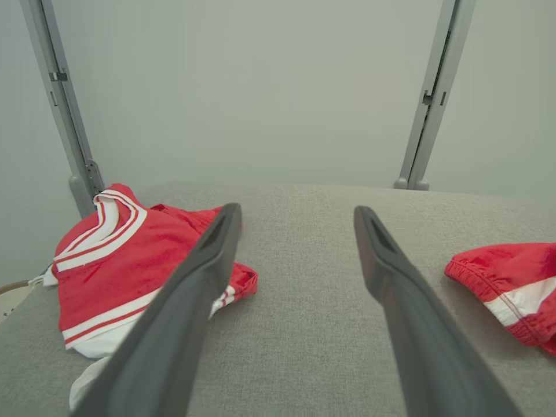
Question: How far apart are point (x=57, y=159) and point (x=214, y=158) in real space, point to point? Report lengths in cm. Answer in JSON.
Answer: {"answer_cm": 38.9}

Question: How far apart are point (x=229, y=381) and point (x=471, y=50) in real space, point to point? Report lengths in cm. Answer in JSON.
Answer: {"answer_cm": 86.2}

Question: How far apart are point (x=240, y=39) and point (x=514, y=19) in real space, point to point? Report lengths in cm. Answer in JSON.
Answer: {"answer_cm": 66.4}

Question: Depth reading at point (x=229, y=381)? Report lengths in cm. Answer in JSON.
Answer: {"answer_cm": 22.2}

